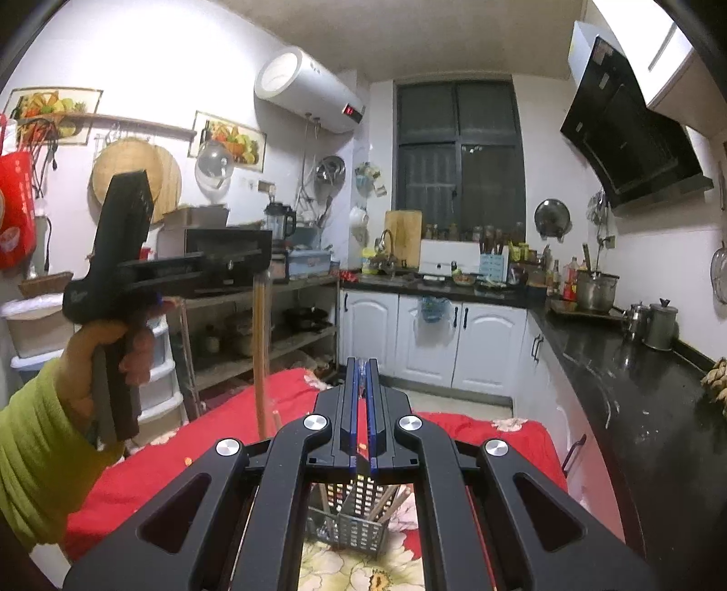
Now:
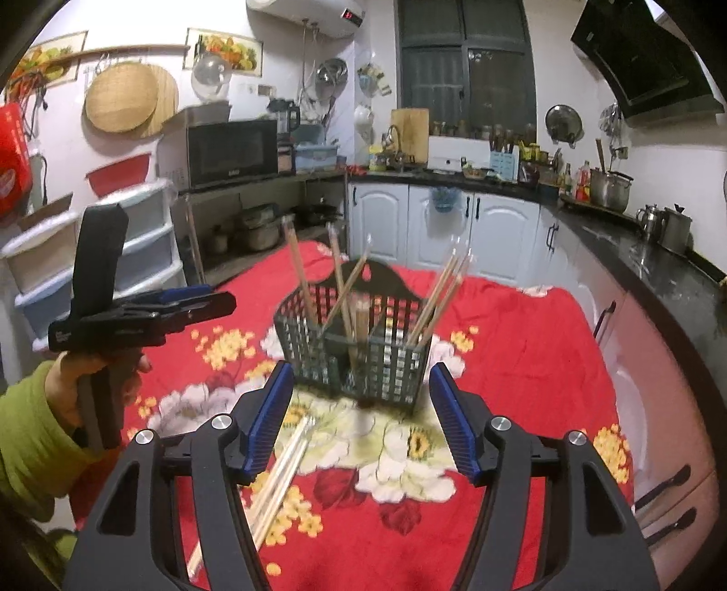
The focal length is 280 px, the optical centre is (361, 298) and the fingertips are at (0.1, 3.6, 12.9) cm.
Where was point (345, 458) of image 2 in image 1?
[318, 588]
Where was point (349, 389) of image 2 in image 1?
[323, 534]
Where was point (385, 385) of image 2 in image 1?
[353, 535]
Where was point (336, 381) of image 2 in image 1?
[313, 527]
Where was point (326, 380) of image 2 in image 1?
[305, 526]
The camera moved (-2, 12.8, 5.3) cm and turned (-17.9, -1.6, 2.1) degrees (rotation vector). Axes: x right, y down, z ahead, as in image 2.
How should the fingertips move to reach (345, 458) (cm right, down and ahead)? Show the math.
Match in image 1: (318, 588)
Lens distortion: too large to triangulate
Depth by eye ≈ 25.9 cm
Right of the camera ≈ -1.7 cm
Down from the camera ≈ 16.8 cm
Offset = (right, down, depth) − fingertips = (-1.7, 16.8, 25.9) − (0.1, 3.6, 12.9) = (-1.8, 13.2, 13.0) cm
Would closing now pinch that exact spot? no
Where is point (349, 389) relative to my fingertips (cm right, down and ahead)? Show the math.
Match in image 1: (323, 534)
Lens distortion: too large to triangulate
Depth by eye ≈ 33.3 cm
Right of the camera ≈ -1.5 cm
Down from the camera ≈ 11.2 cm
Offset = (right, down, depth) − fingertips = (-1.5, 11.2, 33.3) − (0.1, 3.6, 12.9) = (-1.6, 7.6, 20.4) cm
Would closing now pinch that exact spot? no
